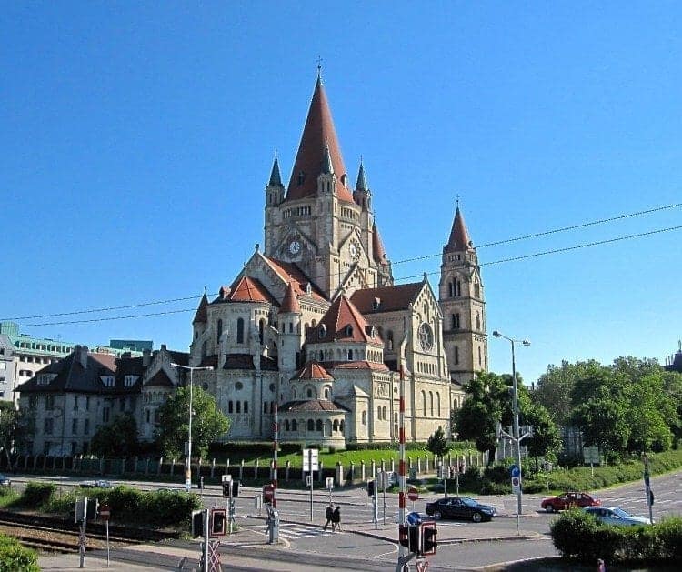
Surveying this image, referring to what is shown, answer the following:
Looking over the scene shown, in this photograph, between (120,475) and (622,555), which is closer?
(622,555)

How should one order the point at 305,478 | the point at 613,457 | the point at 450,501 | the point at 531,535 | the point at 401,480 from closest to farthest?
the point at 401,480, the point at 531,535, the point at 450,501, the point at 305,478, the point at 613,457

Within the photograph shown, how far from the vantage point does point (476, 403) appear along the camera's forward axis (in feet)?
220

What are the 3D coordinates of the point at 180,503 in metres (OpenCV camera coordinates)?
(-7.56, 10.24, 34.97)

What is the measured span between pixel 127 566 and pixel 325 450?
52772 mm

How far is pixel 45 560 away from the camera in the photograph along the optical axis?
91.6 ft

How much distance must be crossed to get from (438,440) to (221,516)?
46.6 metres

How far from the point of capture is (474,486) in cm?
6019

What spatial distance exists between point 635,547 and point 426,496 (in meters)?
33.4

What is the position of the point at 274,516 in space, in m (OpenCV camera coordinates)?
(-2.91, 10.01, 32.31)

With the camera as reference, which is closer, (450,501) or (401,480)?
(401,480)

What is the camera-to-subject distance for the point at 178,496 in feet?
115

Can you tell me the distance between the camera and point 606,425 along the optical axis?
75.4 metres

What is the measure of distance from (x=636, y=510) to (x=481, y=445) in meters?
22.4

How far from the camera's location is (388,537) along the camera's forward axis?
1339 inches

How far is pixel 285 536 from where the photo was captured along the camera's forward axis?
1382 inches

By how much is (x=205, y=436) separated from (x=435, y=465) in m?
23.1

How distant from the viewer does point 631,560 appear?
82.4ft

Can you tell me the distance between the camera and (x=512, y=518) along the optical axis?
1684 inches

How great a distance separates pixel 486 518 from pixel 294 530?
11.4 m

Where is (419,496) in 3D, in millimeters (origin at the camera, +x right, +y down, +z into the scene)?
(6098, 16356, 57562)

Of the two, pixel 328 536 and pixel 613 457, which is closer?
pixel 328 536

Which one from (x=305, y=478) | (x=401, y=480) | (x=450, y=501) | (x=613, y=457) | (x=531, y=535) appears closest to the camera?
(x=401, y=480)
